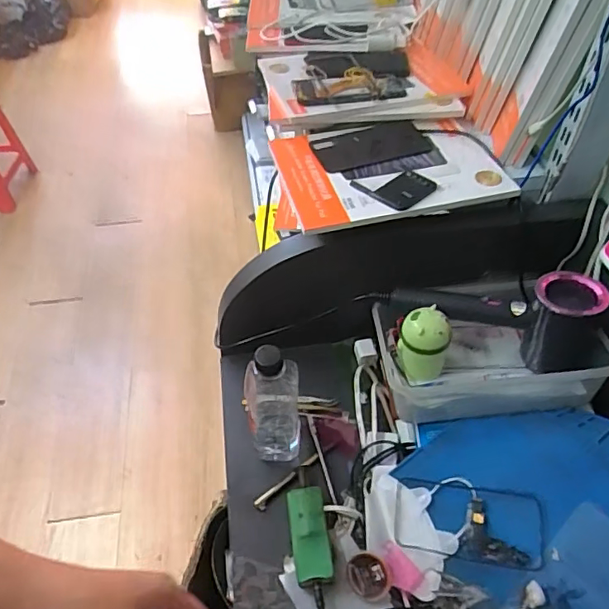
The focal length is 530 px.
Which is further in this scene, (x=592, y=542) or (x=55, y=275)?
(x=55, y=275)

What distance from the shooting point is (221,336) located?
73.5cm

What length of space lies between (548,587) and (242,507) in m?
0.335

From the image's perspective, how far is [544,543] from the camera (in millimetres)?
542

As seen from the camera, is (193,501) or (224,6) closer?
(193,501)

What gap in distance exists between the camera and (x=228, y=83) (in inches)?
91.21

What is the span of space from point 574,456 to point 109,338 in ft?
5.156

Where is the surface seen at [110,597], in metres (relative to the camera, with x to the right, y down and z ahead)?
(-0.125, 0.188, 0.343)

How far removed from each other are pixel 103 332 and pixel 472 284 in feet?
4.823

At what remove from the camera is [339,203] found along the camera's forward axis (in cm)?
62.7

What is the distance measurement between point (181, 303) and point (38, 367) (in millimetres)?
523

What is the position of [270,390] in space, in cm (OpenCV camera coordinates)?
(-4.1, 10.4, 64.9)

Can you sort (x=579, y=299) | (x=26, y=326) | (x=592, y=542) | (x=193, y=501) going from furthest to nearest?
(x=26, y=326), (x=193, y=501), (x=579, y=299), (x=592, y=542)

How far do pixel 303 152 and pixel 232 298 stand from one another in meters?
0.214

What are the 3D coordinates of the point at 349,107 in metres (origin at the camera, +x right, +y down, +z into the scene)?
(0.061, -0.268, 0.725)

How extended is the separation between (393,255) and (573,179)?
9.45 inches

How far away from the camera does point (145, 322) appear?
1.889 m

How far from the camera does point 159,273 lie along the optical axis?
6.798 ft

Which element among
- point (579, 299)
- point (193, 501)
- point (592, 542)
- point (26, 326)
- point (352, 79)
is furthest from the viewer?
point (26, 326)

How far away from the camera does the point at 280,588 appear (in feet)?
1.888

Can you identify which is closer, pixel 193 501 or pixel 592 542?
pixel 592 542

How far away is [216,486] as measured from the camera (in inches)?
59.05

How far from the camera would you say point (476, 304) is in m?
0.628
